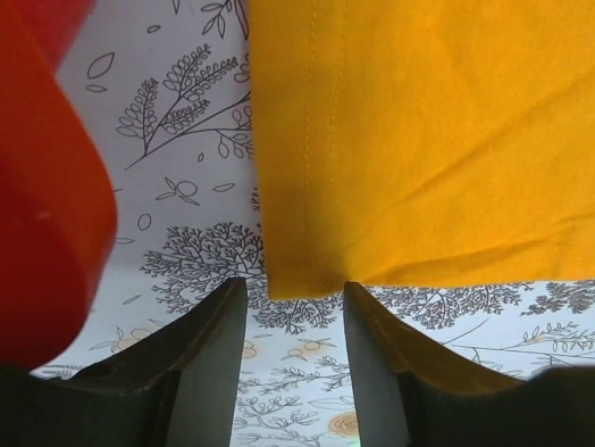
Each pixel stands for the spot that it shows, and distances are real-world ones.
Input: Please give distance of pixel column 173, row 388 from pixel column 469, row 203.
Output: About 10.2 cm.
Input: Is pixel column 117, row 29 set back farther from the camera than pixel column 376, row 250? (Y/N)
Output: N.
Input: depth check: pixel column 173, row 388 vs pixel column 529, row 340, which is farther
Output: Pixel column 529, row 340.
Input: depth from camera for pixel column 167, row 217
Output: Its depth is about 13.8 cm.
